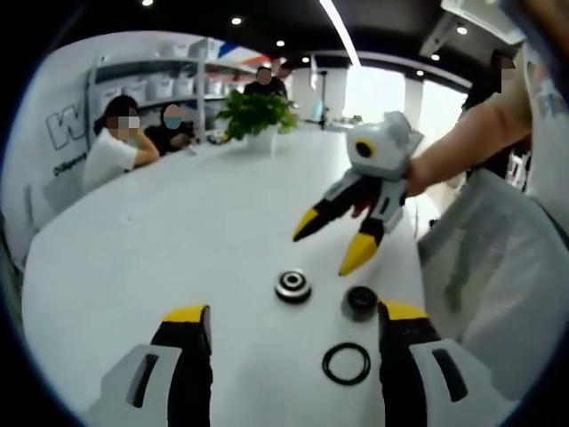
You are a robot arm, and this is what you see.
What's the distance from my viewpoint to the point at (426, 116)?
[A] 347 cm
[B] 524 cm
A
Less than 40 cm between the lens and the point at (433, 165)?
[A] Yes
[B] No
A
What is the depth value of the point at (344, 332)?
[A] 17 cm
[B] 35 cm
A
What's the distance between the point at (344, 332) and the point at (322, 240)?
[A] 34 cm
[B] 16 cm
B
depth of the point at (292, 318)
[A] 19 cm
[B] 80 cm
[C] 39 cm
A
